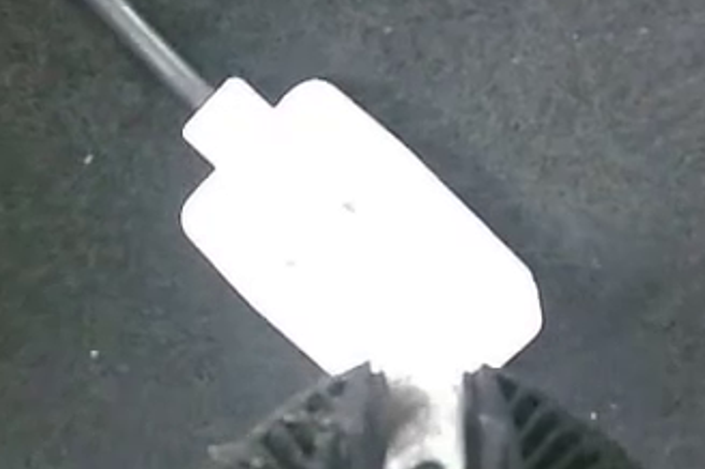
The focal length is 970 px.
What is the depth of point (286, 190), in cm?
13.9
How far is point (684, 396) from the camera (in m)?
0.158
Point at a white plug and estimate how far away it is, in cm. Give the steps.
Location: (357, 246)
Endpoints: (206, 103), (472, 369)
Size in the image = sqrt((472 - 206)^2 + (369 - 103)^2) = 376 px
Physical size: about 5.4 cm
Depth = focal length * physical size / size in the image = 970 * 5.4 / 376 = 13.9 cm
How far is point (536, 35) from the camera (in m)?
0.134
